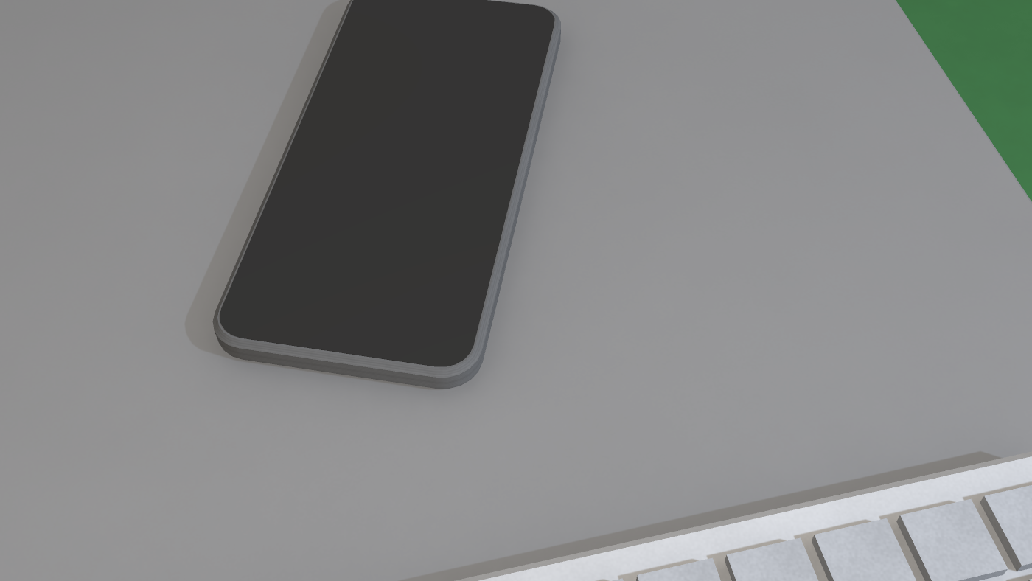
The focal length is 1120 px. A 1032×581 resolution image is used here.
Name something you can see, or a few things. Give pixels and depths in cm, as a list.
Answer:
- phone (396, 195): 30.2 cm

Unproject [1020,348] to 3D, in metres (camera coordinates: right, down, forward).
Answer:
(0.125, 0.014, 0.279)

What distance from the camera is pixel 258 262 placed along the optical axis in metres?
0.289

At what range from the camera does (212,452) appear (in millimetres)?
264

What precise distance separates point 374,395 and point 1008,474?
0.145 m

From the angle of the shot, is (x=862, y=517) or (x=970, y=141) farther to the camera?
(x=970, y=141)

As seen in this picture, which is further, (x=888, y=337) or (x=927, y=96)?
(x=927, y=96)

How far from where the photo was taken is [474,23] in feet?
1.134

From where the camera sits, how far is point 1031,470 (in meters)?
0.243

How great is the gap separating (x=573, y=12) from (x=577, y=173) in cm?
7.1

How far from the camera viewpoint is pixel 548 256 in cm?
29.9

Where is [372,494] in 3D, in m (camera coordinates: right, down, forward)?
(-0.033, 0.047, 0.257)

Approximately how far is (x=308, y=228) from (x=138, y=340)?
0.051 meters

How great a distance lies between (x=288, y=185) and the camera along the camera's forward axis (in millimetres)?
305

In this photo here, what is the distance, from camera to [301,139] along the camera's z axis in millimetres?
316

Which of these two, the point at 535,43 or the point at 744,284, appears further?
the point at 535,43

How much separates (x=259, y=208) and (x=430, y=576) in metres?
0.114

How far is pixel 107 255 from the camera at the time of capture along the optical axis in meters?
0.302
